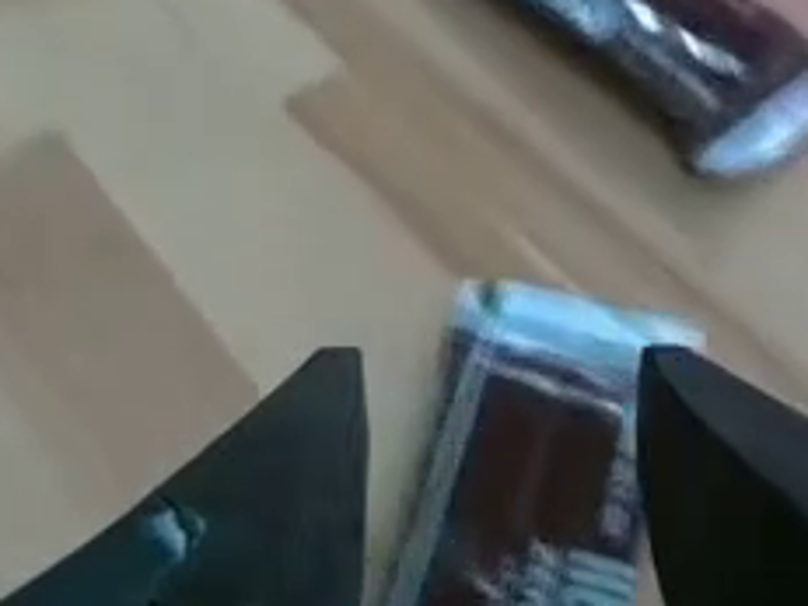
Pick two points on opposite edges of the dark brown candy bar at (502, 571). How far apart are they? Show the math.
Actual span ≈ 2.6 cm
Endpoints: (405, 551), (631, 599)
Span in pixels = √((631 - 405)² + (599 - 551)²) = 231 px
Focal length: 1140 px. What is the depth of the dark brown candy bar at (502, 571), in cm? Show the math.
Depth = focal length · actual span / span in pixels = 1140 · 2.6 / 231 = 12.8 cm
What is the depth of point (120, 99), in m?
0.185
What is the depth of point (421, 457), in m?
0.144
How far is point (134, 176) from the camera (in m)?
0.175
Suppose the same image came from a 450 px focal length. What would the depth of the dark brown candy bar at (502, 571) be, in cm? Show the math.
Depth = focal length · actual span / span in pixels = 450 · 2.6 / 231 = 5.1 cm
